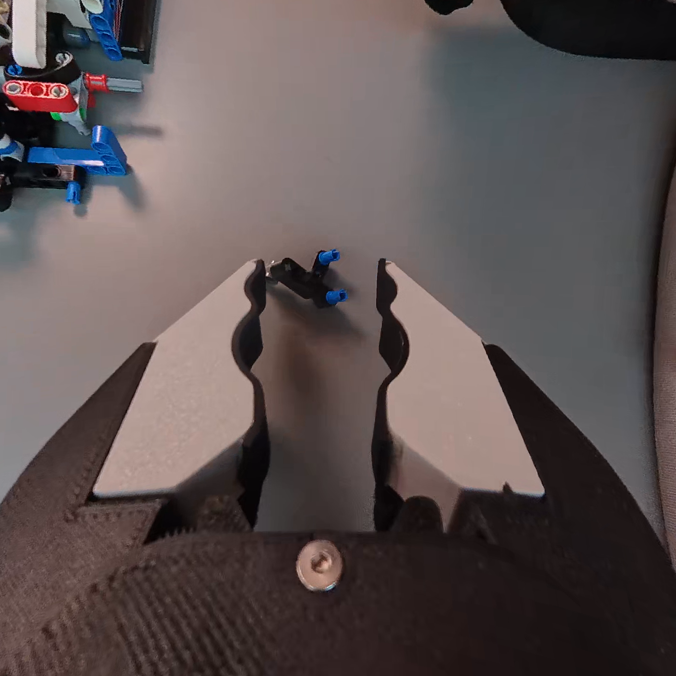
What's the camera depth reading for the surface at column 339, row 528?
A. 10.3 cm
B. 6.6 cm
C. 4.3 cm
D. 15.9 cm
D

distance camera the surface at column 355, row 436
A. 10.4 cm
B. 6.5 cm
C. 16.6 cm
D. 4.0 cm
C

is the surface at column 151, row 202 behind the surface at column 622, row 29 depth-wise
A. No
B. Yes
A

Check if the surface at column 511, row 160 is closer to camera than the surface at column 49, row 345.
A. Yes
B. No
B

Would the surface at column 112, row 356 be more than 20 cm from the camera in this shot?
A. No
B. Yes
A

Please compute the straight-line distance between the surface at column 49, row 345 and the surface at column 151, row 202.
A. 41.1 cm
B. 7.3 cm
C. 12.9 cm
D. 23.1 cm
B

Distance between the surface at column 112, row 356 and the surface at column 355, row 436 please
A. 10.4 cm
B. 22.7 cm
A

